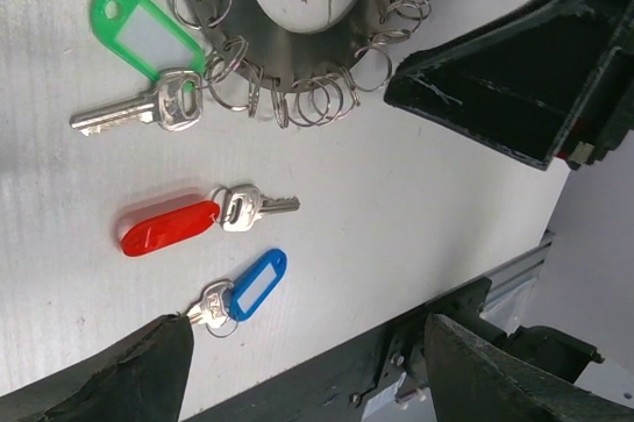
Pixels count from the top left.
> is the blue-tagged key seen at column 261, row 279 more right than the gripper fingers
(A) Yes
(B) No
(B)
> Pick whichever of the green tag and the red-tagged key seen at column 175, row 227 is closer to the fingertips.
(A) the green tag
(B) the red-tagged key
(B)
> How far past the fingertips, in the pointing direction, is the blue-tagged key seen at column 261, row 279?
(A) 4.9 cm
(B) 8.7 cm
(B)
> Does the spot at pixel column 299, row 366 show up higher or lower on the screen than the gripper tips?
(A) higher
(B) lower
(B)
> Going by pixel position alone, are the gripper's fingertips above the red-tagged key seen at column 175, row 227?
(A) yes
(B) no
(B)
